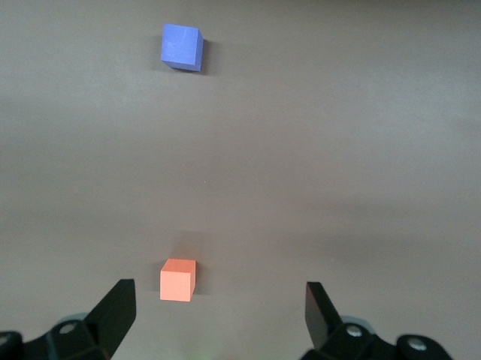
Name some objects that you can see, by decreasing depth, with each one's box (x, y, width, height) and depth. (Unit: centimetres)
- orange cube: [160, 259, 36, 43], 57.2 cm
- blue cube: [161, 24, 43, 47], 49.0 cm

